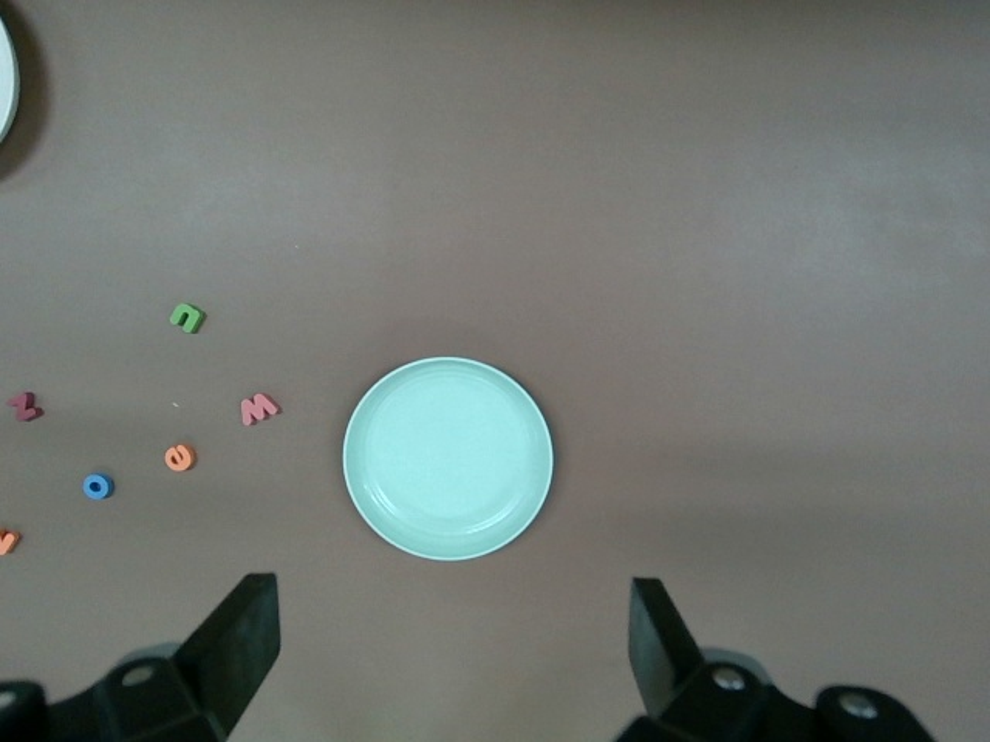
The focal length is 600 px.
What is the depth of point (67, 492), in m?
0.596
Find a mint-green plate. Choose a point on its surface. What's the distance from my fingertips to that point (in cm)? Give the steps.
Where the fingertips would meet: pixel (459, 591), depth ≈ 16.4 cm
Mint-green plate: pixel (449, 449), depth ≈ 58.3 cm
Ahead = object depth - fingertip depth = 58.3 - 16.4 = 41.9 cm
Right of the fingertips ≈ -3.7 cm
Down from the fingertips ≈ 1.4 cm
Straight-line distance = √(ahead² + right² + down²) = √(41.9² + (-3.7)² + 1.4²) = 42.1 cm
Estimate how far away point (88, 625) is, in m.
0.615
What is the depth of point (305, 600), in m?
0.610
